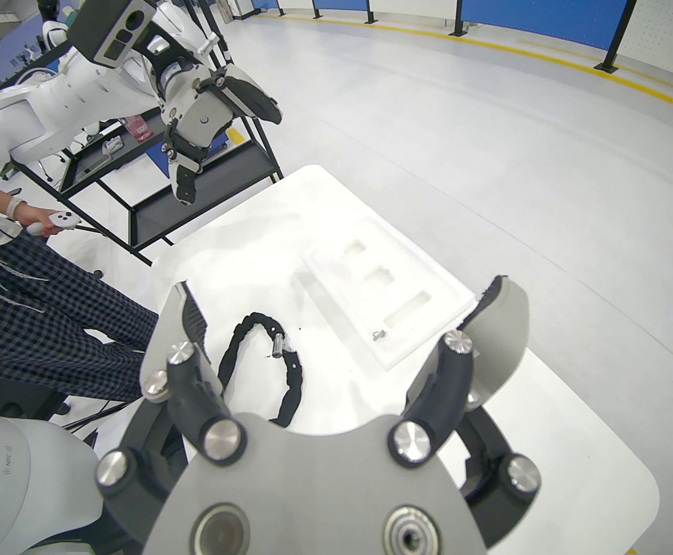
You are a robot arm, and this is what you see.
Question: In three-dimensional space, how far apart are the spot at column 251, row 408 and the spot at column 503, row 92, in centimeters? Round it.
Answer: It's about 238 cm.

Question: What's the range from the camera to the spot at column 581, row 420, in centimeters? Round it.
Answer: It's roughly 33 cm from the lens.

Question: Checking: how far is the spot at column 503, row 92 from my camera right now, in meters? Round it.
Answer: I'd estimate 1.69 m.

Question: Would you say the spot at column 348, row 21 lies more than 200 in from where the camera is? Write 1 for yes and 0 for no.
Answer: 0

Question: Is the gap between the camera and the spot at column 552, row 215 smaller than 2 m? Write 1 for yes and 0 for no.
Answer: 1

